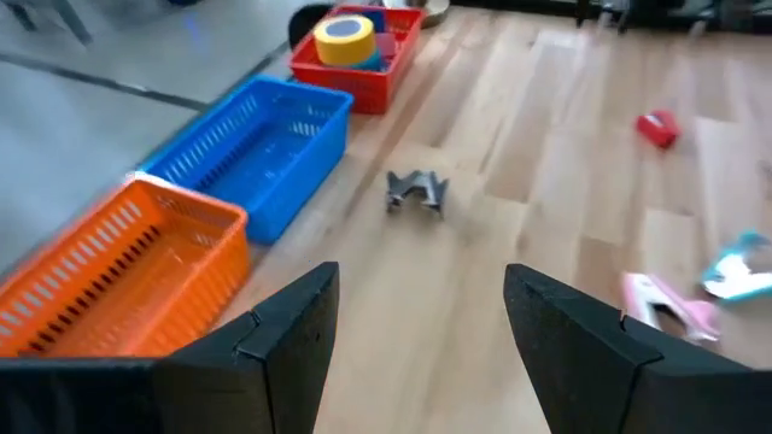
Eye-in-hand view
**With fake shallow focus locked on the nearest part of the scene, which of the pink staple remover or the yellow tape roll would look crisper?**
the pink staple remover

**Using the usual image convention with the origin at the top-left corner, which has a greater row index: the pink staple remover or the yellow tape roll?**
the pink staple remover

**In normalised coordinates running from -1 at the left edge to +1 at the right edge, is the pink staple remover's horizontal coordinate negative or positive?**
positive

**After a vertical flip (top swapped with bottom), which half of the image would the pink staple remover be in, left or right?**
right

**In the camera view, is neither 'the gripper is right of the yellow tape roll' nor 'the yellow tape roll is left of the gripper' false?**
yes

